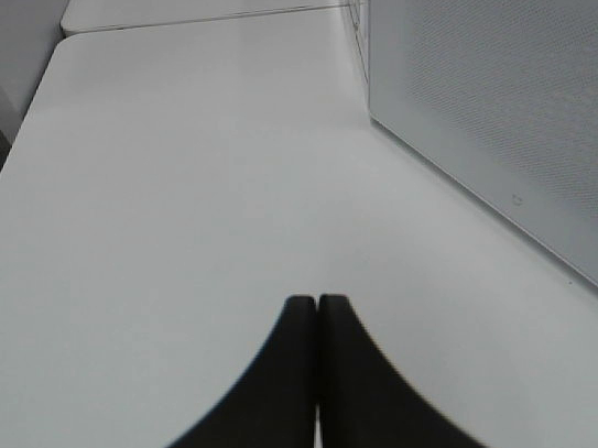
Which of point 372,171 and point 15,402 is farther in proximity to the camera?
point 372,171

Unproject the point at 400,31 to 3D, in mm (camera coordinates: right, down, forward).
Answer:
(80, -153, 423)

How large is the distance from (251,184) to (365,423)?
42.3 centimetres

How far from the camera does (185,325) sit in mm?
403

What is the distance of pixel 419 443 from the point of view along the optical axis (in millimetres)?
67

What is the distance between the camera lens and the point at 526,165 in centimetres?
37.2

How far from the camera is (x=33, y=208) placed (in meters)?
0.49

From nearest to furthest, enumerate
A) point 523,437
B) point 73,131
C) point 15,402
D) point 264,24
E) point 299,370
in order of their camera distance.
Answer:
point 299,370
point 523,437
point 15,402
point 73,131
point 264,24

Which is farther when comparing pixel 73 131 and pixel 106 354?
pixel 73 131

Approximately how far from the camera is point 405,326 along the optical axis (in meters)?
0.39

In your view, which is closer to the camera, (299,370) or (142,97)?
(299,370)

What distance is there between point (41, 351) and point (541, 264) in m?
0.37

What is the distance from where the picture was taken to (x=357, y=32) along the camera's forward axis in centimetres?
59.1

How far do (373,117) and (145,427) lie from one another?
32.8 cm

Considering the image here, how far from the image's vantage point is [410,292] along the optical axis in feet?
1.32

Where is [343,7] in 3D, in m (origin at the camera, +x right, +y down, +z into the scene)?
(0.055, -0.270, 0.665)

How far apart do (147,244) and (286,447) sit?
40.8 cm

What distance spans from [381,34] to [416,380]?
0.27 meters

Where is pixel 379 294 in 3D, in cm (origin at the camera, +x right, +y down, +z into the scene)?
(5.9, 5.2, 40.3)

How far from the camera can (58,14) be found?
705 mm

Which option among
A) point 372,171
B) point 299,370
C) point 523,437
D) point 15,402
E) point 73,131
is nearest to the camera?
point 299,370

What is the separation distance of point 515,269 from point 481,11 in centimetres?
18.8

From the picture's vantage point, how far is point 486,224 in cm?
43.4
